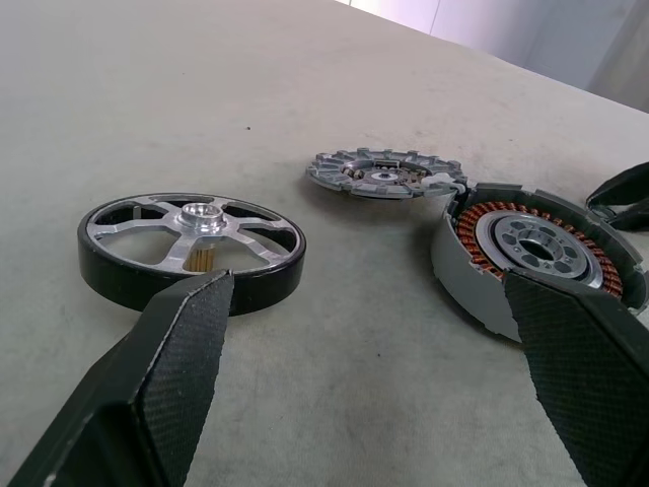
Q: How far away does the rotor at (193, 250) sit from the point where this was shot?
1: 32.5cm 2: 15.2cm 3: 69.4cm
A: 2: 15.2cm
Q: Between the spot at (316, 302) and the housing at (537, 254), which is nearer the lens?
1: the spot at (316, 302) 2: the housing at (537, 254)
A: 1: the spot at (316, 302)
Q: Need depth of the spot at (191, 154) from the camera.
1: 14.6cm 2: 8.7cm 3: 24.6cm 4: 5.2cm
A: 3: 24.6cm
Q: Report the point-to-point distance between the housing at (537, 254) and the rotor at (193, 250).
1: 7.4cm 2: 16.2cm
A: 2: 16.2cm
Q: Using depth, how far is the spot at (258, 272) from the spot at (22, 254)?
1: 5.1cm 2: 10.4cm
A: 2: 10.4cm
